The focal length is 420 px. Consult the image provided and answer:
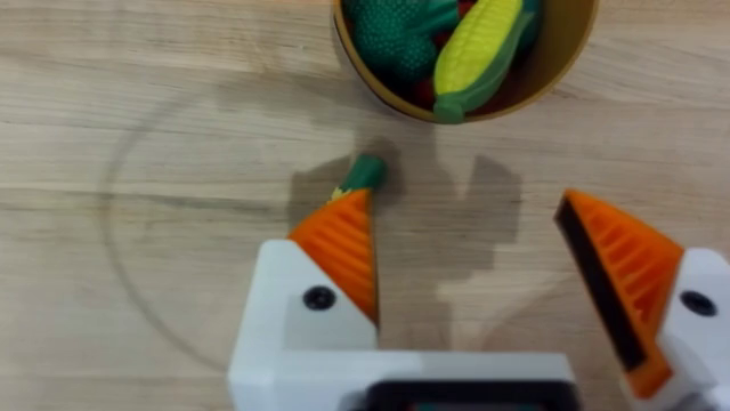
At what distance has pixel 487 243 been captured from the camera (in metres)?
0.304

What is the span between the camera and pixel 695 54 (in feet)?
0.969

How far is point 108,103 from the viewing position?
27.0 centimetres

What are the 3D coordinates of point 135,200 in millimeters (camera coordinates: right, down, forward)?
(-152, -6, 279)

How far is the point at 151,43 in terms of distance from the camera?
266 mm

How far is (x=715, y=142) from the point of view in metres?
0.305

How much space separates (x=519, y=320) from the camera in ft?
1.034

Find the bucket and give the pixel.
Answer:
(388, 97)

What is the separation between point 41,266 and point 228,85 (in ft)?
0.579

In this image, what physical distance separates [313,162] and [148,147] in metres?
0.109

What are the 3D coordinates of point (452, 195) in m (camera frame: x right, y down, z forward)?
(0.065, -0.010, 0.297)

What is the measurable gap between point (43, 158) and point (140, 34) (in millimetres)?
103

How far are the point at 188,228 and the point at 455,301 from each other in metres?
0.198

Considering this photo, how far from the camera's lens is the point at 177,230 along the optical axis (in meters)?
0.285

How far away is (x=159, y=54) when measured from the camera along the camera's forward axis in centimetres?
26.7
